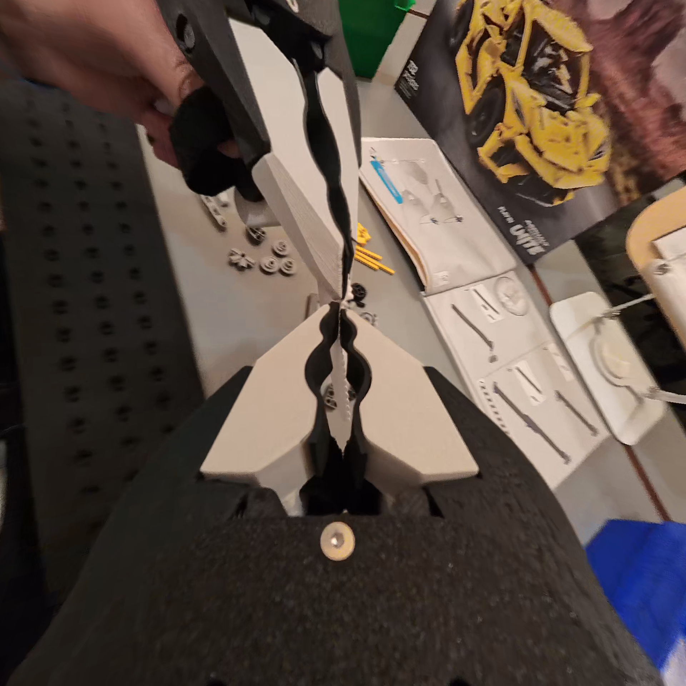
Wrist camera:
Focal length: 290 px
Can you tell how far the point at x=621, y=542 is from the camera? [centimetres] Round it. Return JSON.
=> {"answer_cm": 31}
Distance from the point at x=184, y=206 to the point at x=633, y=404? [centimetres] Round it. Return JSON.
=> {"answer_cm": 66}
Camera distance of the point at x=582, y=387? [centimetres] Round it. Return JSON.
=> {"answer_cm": 42}
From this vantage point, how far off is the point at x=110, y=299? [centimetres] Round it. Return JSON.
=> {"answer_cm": 22}
